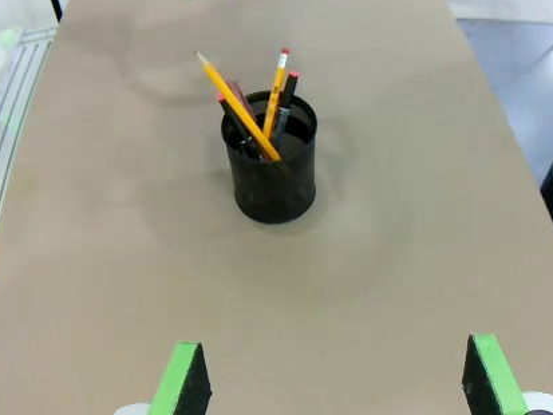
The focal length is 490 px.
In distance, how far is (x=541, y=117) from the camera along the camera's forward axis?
179.7 centimetres

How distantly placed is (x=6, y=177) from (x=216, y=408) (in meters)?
0.537

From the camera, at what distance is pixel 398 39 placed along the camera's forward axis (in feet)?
2.037

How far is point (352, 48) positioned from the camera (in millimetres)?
613

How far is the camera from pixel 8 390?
15.36 inches

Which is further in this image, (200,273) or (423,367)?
(200,273)

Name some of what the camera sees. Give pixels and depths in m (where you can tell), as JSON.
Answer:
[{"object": "yellow-orange pen", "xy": [232, 102], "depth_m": 0.400}, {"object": "black mesh pen holder", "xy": [271, 173]}]

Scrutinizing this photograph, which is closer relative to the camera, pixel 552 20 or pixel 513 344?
pixel 513 344

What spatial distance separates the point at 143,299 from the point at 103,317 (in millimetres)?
43

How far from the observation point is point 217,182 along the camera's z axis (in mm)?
504

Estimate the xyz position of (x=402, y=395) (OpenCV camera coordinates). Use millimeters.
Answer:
(103, 158, 376)

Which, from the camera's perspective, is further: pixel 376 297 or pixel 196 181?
pixel 196 181

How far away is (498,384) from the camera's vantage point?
10.0cm

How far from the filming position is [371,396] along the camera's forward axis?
1.240 feet

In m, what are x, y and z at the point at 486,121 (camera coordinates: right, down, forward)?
(0.248, -0.105, 0.536)

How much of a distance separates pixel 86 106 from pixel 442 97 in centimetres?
44.4

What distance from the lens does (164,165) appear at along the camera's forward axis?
1.708 ft

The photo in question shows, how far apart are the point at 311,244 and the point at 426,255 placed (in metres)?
0.111
